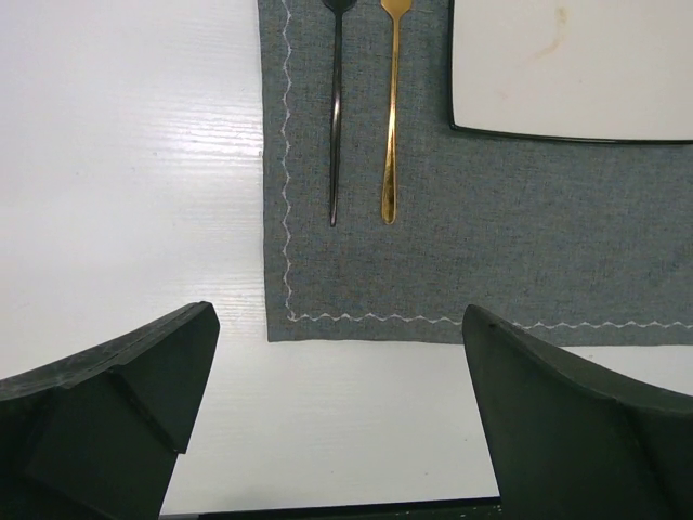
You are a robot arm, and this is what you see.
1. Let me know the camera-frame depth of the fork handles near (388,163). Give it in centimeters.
I'd estimate 33.4 cm.
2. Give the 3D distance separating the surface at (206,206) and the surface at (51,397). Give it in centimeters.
Somewhere around 27.3 cm.
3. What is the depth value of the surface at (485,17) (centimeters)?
Its depth is about 31.1 cm.
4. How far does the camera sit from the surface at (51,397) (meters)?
Maybe 0.070 m.
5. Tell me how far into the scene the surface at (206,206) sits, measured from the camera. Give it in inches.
Roughly 12.9 in.
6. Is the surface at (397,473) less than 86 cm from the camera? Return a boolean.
True
